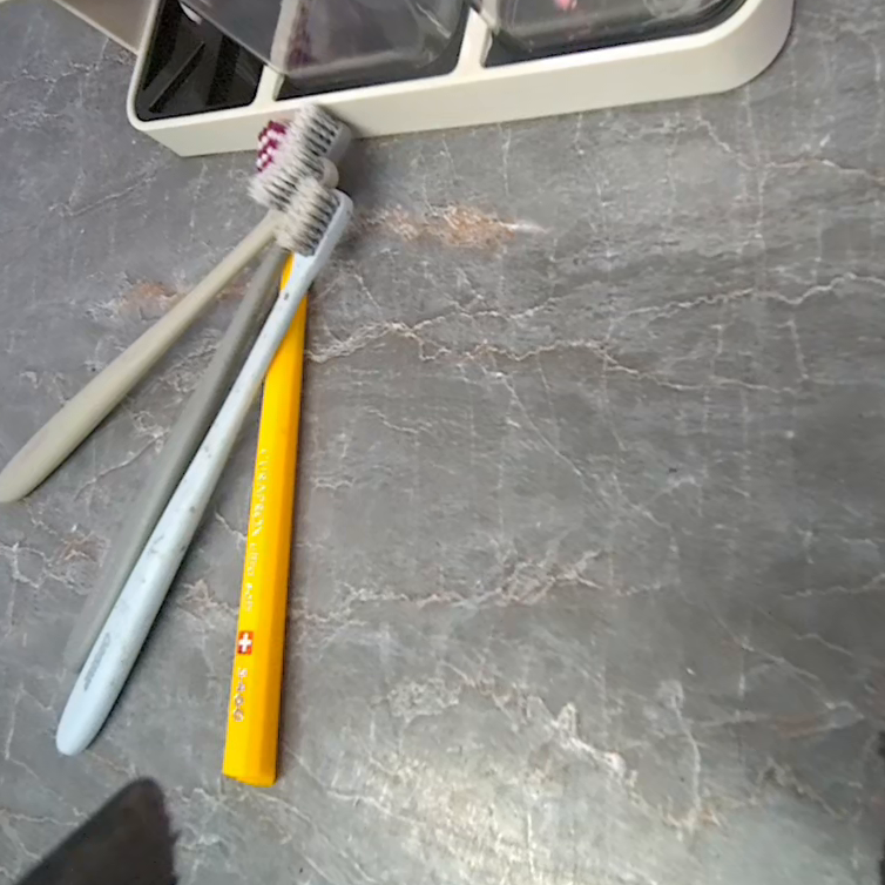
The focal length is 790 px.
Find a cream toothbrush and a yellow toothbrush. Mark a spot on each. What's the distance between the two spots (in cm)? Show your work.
Cream toothbrush: pixel (323, 209), depth ≈ 22.4 cm
Yellow toothbrush: pixel (261, 629), depth ≈ 21.5 cm
Gap in the image plane ≈ 11.0 cm
Depth gap = 22.4 - 21.5 = 0.9 cm
Total distance = sqrt(gap in the image plane^2 + depth gap^2) = sqrt(11.0^2 + 0.9^2) = 11.0 cm
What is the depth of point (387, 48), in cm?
21.8
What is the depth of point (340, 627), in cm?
21.3
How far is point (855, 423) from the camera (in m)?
0.162
